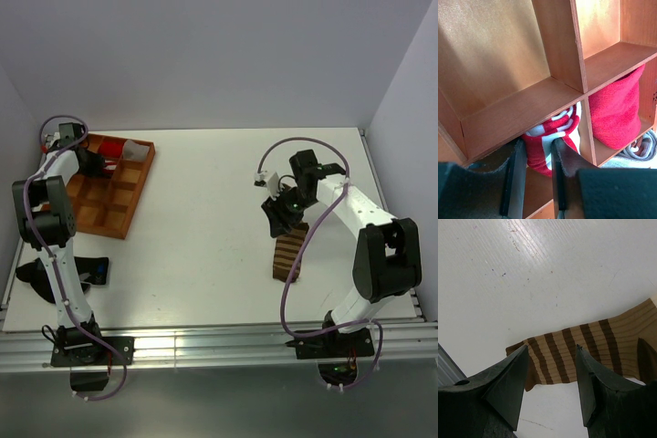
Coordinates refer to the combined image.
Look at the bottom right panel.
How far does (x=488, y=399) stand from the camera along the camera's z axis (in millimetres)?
68

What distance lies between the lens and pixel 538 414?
309 millimetres

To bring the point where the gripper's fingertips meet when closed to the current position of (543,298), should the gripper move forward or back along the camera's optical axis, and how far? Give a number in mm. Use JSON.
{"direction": "forward", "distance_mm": 75}

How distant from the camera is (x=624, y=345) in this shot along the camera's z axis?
0.207 metres

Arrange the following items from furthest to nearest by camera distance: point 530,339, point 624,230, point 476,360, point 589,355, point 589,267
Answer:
point 476,360 > point 530,339 > point 589,267 > point 624,230 > point 589,355

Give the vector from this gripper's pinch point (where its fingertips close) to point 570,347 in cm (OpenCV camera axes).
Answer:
(2.7, 0.7, 8.1)

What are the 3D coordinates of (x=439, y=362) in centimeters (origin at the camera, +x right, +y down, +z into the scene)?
(-19.5, 6.2, 33.1)

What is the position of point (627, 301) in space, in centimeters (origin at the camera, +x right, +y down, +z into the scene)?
(8.9, -3.0, 19.6)

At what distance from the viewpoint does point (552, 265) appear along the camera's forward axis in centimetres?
20.7

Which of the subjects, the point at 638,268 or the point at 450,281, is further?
the point at 450,281

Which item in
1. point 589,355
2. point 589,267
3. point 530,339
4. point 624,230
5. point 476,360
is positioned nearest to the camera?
point 589,355

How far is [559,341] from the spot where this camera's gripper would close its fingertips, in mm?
82

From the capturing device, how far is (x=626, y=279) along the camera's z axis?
0.187 m

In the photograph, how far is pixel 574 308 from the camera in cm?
21.8

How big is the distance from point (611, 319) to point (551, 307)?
0.245ft

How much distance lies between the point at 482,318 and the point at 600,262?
7.06 inches

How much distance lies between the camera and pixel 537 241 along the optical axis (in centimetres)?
20.2

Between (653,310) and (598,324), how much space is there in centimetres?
6.1

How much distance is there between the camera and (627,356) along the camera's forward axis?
0.686 feet

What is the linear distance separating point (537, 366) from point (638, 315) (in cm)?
14.8

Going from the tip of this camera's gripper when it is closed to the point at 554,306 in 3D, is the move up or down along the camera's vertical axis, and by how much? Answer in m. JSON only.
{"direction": "up", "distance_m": 0.045}

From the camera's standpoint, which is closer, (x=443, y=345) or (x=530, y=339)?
(x=530, y=339)

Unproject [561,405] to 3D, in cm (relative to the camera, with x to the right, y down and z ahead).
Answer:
(2.2, 12.3, 28.5)

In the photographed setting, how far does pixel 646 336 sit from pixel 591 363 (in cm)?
12.8

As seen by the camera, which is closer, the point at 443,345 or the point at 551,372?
the point at 551,372

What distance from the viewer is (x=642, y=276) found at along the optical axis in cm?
18.2

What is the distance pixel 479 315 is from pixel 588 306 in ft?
0.513
